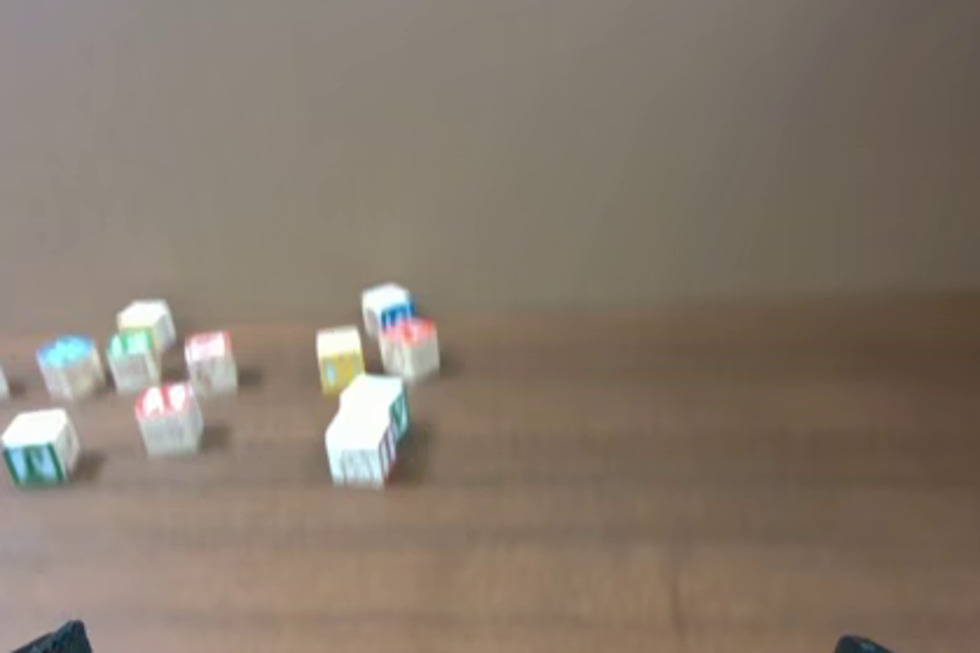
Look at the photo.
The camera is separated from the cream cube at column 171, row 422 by 45.9 cm.
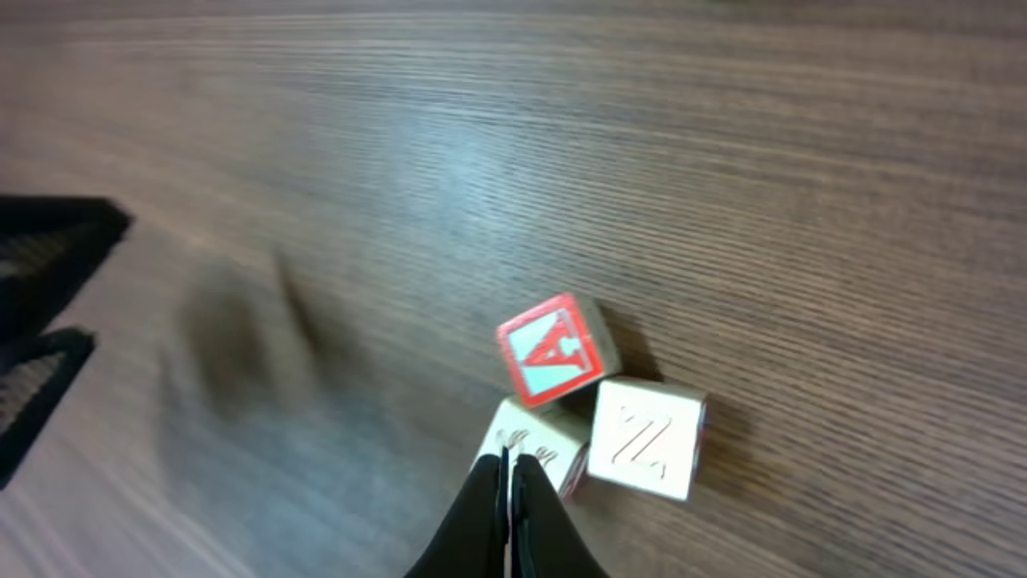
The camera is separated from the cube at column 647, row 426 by 15.5 cm.
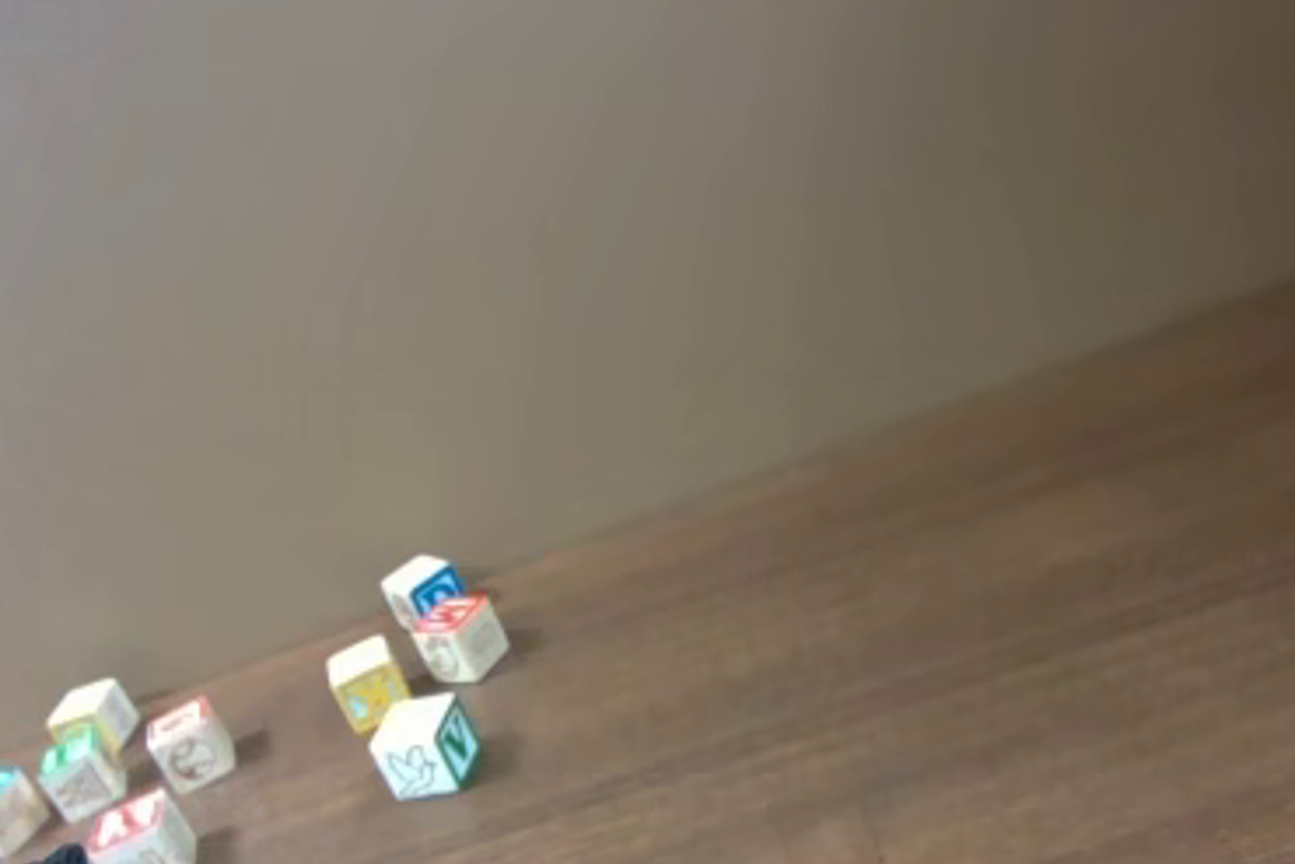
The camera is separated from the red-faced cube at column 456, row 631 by 53.1 cm.
